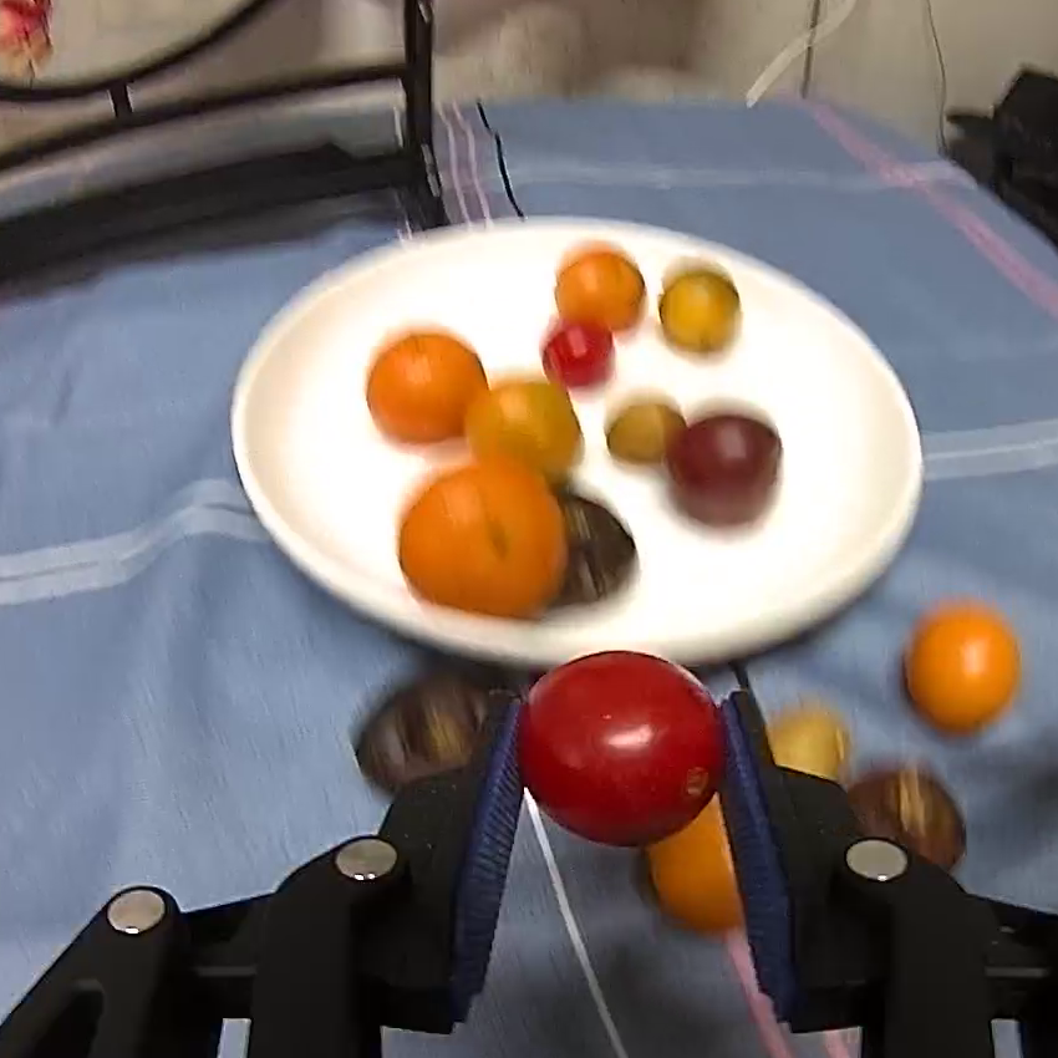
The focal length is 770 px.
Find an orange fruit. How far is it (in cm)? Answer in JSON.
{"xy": [479, 532], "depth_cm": 18.5}
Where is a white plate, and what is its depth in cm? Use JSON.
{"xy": [327, 487], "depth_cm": 26.0}
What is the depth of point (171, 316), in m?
0.346
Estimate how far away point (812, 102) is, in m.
0.679
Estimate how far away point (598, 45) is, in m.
0.977
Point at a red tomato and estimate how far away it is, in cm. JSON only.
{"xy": [617, 733], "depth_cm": 10.4}
